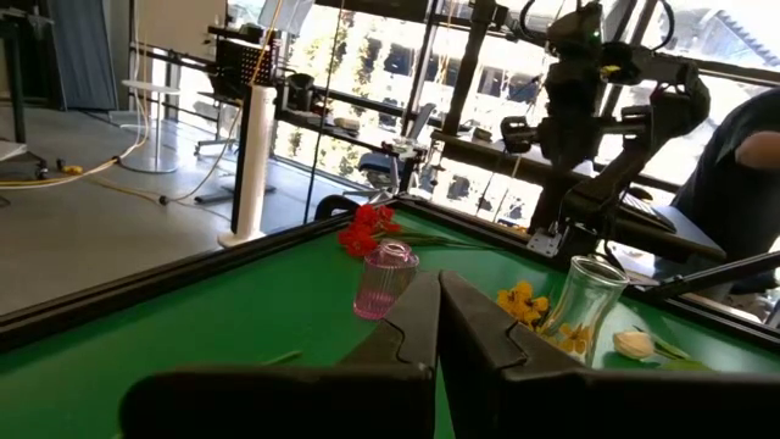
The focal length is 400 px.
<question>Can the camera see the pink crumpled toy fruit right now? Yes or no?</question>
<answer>No</answer>
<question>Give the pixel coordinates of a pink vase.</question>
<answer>(386, 281)</answer>
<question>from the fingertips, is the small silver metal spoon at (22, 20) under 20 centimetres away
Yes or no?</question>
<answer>I can't tell, because I don't see any small silver metal spoon.</answer>
